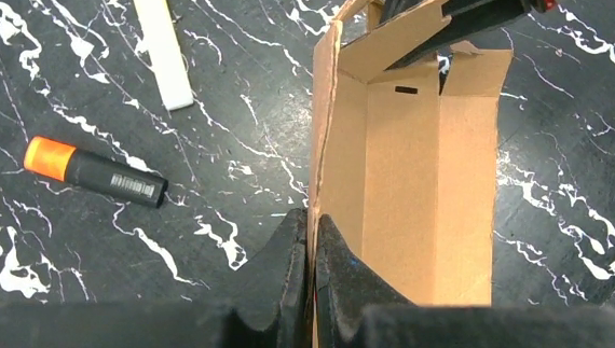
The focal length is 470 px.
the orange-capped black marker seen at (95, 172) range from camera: 355 millimetres
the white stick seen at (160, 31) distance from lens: 361 millimetres
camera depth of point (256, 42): 375 millimetres
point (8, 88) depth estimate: 372 millimetres
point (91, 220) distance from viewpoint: 369 millimetres
